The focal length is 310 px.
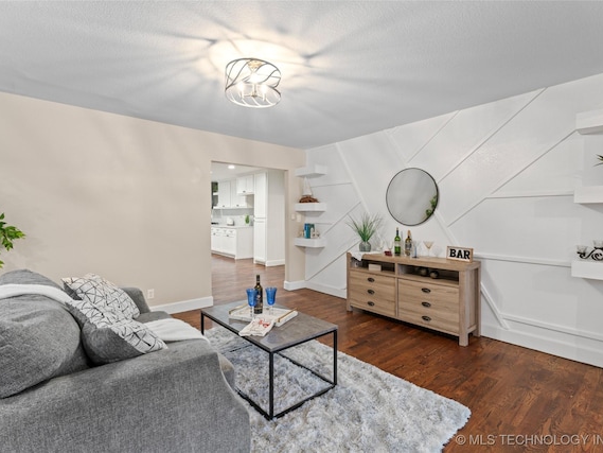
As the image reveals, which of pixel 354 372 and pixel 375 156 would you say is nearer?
pixel 354 372

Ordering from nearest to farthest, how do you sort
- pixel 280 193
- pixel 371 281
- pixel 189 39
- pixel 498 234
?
pixel 189 39, pixel 498 234, pixel 371 281, pixel 280 193

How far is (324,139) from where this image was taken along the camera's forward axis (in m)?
4.66

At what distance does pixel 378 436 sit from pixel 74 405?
148 centimetres

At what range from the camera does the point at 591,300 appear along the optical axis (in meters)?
2.56

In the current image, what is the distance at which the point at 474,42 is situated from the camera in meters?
2.08

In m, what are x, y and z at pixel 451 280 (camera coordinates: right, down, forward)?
(1.60, 0.57, 3.28)

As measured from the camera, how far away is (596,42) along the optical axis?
2.06 meters

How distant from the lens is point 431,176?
3654 mm

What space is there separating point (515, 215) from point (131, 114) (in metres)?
4.21

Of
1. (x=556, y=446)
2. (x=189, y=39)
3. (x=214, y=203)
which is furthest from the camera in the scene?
(x=214, y=203)

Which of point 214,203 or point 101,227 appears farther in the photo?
point 214,203

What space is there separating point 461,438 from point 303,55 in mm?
2632

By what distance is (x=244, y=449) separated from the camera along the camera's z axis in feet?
4.77

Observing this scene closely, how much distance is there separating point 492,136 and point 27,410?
150 inches

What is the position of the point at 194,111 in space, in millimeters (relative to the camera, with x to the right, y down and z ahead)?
(-1165, -1252, 3460)

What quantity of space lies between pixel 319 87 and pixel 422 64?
0.88 m

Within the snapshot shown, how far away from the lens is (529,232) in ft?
9.54

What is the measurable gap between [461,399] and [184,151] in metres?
3.91

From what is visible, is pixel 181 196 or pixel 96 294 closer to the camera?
pixel 96 294

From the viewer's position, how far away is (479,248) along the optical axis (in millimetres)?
3255

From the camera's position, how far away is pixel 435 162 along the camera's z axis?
3624mm

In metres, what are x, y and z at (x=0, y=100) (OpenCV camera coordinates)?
(-2.82, -1.18, 3.03)
